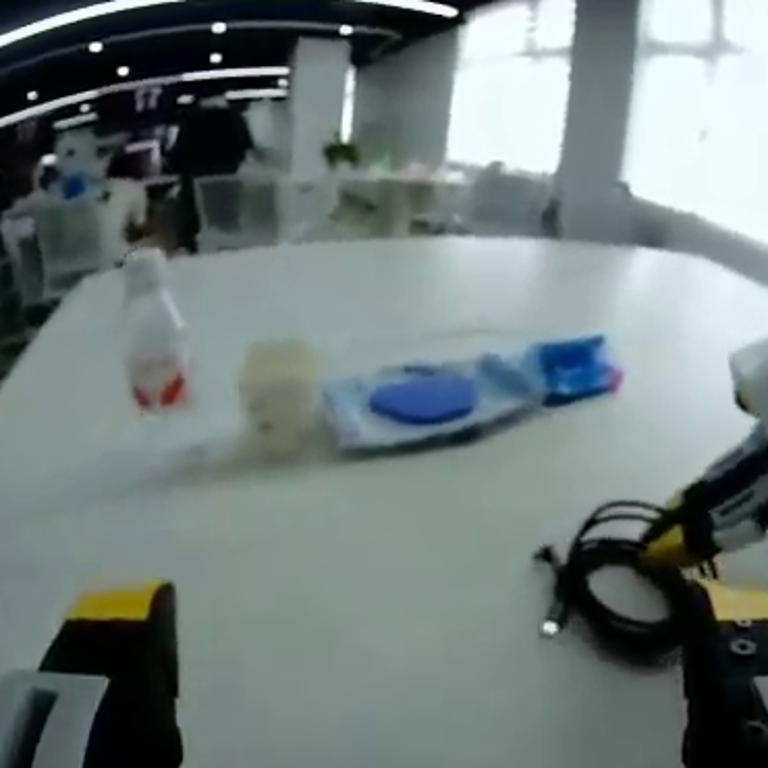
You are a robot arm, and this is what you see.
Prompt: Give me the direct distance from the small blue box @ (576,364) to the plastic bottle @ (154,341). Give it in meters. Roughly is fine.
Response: 0.44 m

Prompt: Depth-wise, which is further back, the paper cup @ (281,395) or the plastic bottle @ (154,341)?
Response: the paper cup

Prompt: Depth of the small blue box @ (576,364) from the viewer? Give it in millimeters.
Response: 501 mm

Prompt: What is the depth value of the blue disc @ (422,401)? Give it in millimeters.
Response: 417 mm

